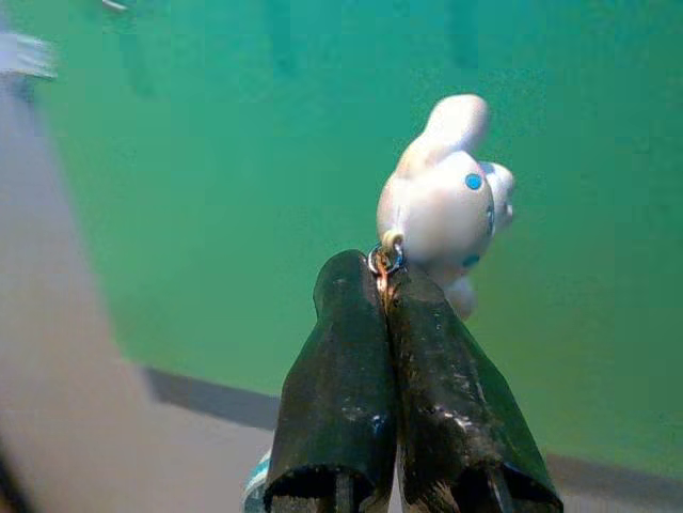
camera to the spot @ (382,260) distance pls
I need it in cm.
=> 9.2 centimeters
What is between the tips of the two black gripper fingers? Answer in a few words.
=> a small metal ring
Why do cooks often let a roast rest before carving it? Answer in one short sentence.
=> Resting helps the meat hold on to more of its juices when it is cut.
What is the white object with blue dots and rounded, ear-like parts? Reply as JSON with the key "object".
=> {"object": "character charm"}
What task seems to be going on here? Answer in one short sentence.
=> The gripper is holding a small white charm by its ring, seemingly to pick it up or move it.
